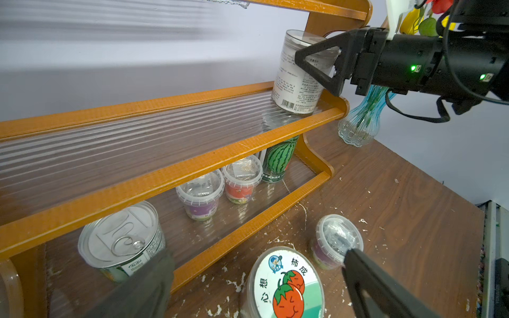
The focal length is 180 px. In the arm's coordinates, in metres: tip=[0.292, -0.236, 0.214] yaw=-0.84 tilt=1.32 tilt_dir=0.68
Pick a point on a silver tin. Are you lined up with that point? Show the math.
Silver tin: pixel (292, 91)
Going straight down, the gripper lands: below the picture
Gap right in the picture ≈ 0.058 m
Gap up in the picture ≈ 0.235 m
Picture right, in the arm's axes = (cos(yaw), sin(yaw)) = (cos(-0.84), sin(-0.84)) = (0.667, -0.745)
Picture up, in the arm's axes = (-sin(yaw), cos(yaw)) = (0.745, 0.667)
Move = gap right × picture right + gap up × picture up = 0.058 × (0.667, -0.745) + 0.235 × (0.745, 0.667) = (0.214, 0.114) m
New position = tip + move = (0.292, -0.236) + (0.214, 0.114) = (0.506, -0.122) m
Length of the move = √(0.214² + 0.114²) = 0.242 m
Lined up (within 0.02 m)? 0.242 ≥ 0.02, so no
